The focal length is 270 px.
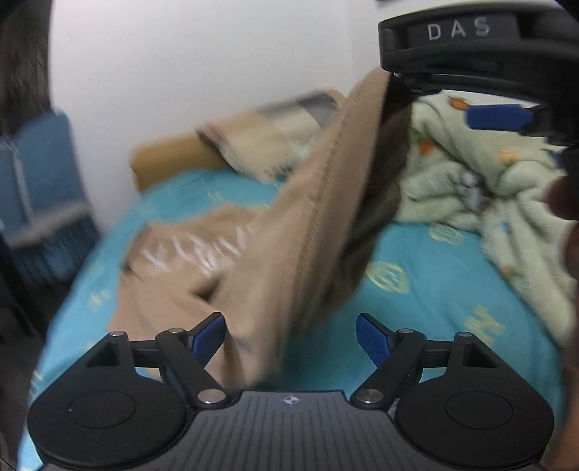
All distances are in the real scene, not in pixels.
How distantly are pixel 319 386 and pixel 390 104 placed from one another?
224mm

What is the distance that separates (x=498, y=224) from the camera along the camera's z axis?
1.166 ft

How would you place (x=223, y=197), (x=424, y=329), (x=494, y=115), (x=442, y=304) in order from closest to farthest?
(x=494, y=115) < (x=424, y=329) < (x=442, y=304) < (x=223, y=197)

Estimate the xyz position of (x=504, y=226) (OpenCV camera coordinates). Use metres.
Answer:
(0.346, -0.040, 0.337)

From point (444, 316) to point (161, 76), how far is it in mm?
1285

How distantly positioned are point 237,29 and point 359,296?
1223 millimetres

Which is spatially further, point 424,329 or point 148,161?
point 148,161

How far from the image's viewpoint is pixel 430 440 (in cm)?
4.0

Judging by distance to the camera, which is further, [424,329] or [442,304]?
[442,304]

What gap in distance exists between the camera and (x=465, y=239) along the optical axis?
1.404 ft

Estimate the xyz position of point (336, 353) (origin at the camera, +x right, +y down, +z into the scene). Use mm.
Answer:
(45, 102, 255)

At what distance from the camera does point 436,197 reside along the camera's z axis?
0.468 meters

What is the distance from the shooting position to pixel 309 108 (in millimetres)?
987

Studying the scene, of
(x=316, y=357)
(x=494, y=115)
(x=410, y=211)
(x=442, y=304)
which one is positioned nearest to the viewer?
(x=494, y=115)

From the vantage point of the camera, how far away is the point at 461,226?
1.483 ft

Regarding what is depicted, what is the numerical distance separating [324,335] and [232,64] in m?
1.180

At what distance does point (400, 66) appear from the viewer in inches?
2.96

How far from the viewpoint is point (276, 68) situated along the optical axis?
40.25 inches

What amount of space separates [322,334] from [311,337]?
13 mm

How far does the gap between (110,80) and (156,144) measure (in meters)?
0.430

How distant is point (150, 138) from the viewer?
1.008m

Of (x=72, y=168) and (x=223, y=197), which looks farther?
(x=72, y=168)

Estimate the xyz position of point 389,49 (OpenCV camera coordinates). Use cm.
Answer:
(3.5, -7.4, 7.3)
